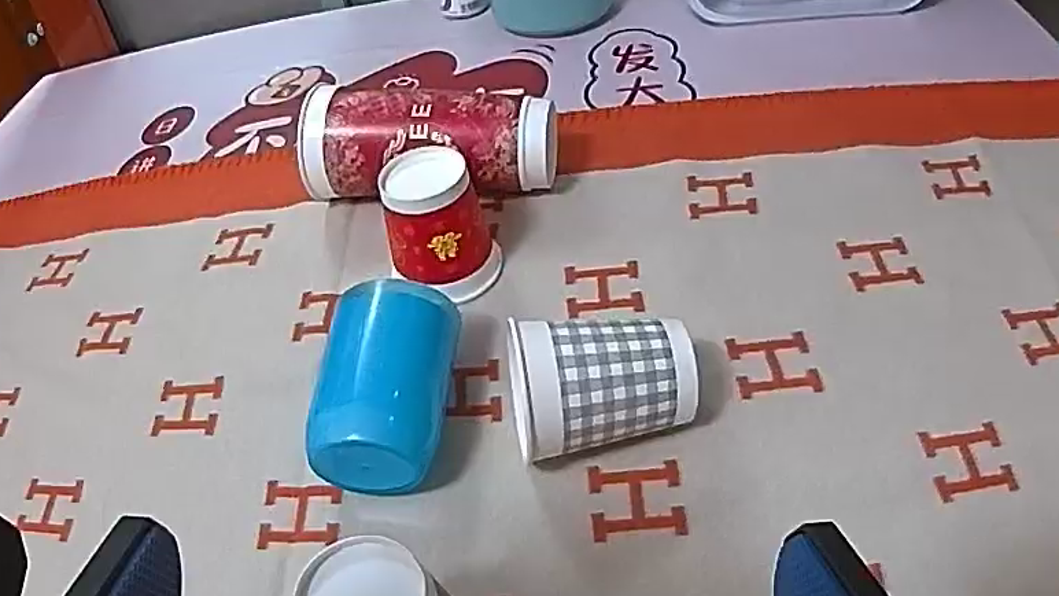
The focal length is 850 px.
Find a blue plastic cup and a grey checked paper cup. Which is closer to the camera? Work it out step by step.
Blue plastic cup: at (390, 346), depth ≈ 46.2 cm
Grey checked paper cup: at (589, 385), depth ≈ 41.9 cm
Depths: 41.9 < 46.2
Closer to the camera: grey checked paper cup
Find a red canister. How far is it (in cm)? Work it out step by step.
Location: (443, 247)
Edges: (406, 151), (463, 301)
Size in pixels = sqrt((463 - 406)^2 + (301 - 151)^2) = 160 px
Actual size ≈ 10.6 cm
Depth = focal length * actual size / size in pixels = 850 * 10.6 / 160 = 56.3 cm
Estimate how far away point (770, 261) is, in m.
0.54
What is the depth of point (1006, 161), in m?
0.56
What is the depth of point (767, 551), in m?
0.40
